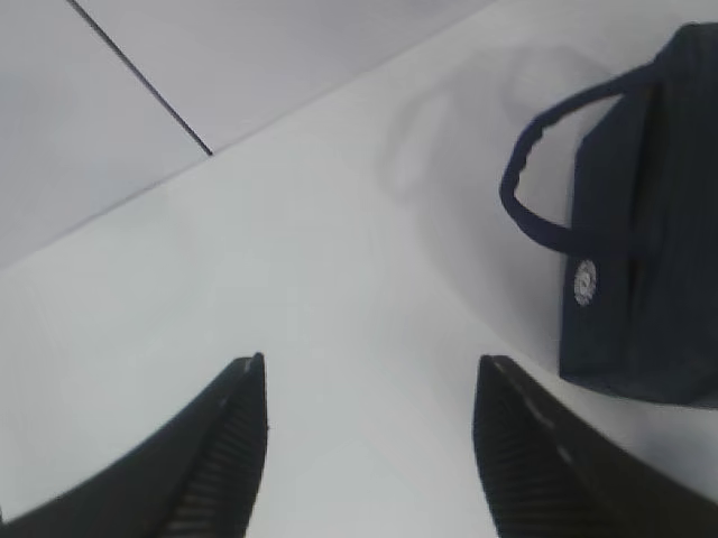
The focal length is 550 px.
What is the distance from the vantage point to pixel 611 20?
1.889ft

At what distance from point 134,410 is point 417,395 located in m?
0.265

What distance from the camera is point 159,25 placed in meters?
0.498

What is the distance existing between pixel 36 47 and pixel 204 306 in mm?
268

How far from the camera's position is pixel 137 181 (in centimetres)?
59.7

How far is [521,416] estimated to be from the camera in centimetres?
10.2

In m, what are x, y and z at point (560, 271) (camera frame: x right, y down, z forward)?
(0.180, 0.019, 0.495)

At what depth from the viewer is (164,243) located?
22.67 inches

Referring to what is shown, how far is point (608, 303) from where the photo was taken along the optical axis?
38.5 cm

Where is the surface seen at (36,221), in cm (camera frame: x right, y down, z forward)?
(-34.2, -3.1, 59.0)

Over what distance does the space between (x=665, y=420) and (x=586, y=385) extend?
0.070 m

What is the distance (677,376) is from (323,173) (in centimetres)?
36.7

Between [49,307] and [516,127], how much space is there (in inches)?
20.04

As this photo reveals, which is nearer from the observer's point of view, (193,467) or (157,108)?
(193,467)

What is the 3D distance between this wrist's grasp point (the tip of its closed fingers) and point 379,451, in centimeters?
37.8

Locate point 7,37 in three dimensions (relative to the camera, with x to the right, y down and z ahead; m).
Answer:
(-0.291, -0.177, 0.460)

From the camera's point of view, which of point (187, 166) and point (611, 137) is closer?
point (611, 137)

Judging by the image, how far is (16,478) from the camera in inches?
20.40

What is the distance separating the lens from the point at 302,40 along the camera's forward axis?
1.803ft

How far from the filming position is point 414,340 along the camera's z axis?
19.62 inches

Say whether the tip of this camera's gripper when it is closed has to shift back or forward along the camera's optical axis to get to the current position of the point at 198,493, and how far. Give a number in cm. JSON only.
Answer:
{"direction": "back", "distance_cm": 3.1}

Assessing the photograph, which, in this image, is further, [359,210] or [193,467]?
[359,210]

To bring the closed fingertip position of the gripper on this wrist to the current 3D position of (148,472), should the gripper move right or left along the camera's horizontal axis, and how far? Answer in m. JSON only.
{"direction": "left", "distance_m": 0.032}

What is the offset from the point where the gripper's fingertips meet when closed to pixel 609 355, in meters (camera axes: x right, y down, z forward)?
(0.169, 0.040, 0.260)

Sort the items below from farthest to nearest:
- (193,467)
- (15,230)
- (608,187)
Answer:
1. (15,230)
2. (608,187)
3. (193,467)

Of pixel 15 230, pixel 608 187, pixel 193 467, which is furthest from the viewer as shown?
pixel 15 230

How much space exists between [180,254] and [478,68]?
36.8 cm
